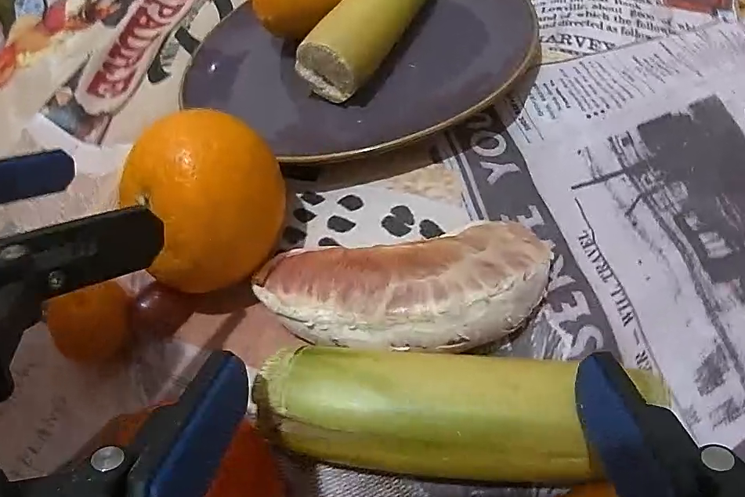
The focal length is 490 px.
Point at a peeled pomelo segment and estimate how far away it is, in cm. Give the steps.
Pixel: (408, 284)
Opposite edges: (275, 316), (549, 274)
Size in pixels = sqrt((549 - 275)**2 + (316 - 274)**2) = 277 px
Actual size ~ 9.3 cm
Distance = focal length * actual size / size in pixels = 490 * 9.3 / 277 = 16.5 cm
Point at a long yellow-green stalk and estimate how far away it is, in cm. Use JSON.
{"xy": [423, 409], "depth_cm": 11.5}
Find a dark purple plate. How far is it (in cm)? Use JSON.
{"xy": [469, 46], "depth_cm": 23.3}
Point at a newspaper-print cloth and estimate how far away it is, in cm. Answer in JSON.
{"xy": [736, 186], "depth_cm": 17.9}
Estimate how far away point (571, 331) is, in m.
0.159
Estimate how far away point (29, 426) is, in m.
0.141
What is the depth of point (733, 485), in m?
0.059
